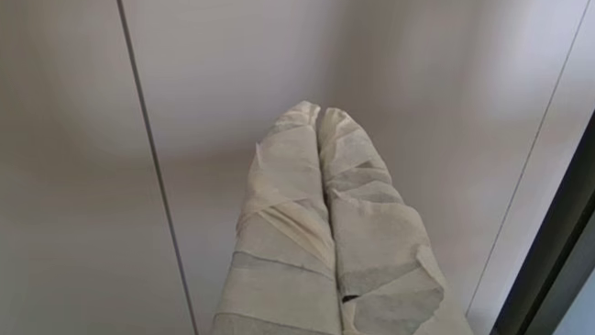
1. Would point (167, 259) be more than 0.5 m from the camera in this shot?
Yes
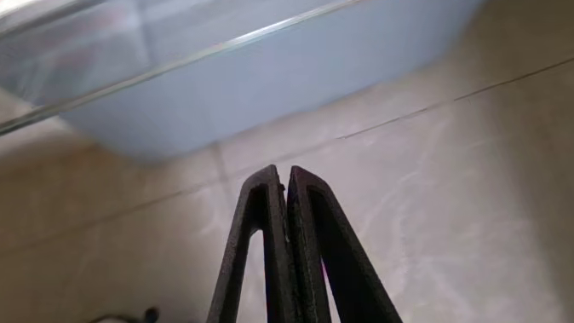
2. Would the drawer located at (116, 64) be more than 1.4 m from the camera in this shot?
No
